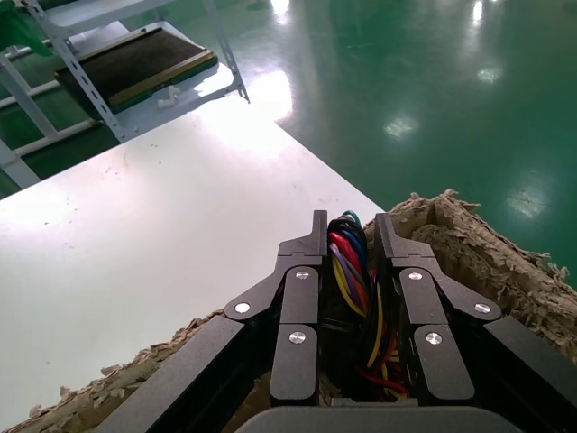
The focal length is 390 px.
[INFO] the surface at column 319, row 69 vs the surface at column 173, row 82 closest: the surface at column 173, row 82
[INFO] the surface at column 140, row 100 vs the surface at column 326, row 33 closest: the surface at column 140, row 100
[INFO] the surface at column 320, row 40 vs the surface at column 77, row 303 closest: the surface at column 77, row 303
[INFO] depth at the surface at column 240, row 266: 0.54 metres
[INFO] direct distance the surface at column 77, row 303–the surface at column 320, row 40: 2.45 metres
